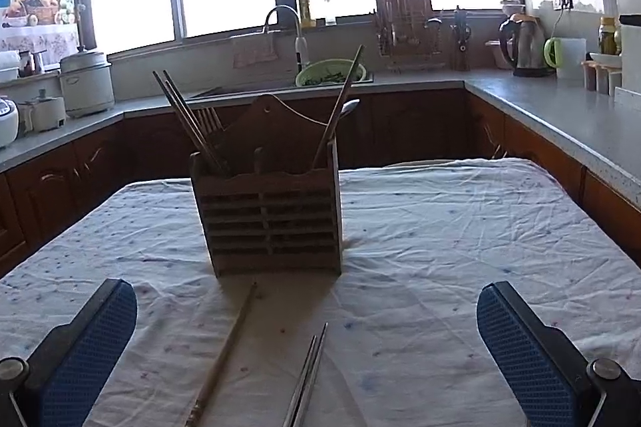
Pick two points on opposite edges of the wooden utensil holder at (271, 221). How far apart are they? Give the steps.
Real span ≈ 14.6 cm
Edge pixels: (201, 218), (340, 206)
Span in the image = sqrt((340 - 201)^2 + (218 - 206)^2) = 140 px
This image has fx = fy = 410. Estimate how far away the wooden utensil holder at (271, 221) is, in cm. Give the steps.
Depth = focal length * real span / span in the image = 410 * 14.6 / 140 = 42.8 cm
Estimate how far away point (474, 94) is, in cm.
130.0
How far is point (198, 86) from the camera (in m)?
2.18
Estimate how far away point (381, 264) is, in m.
0.43
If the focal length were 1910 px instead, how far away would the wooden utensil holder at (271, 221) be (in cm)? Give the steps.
Depth = focal length * real span / span in the image = 1910 * 14.6 / 140 = 199.2 cm
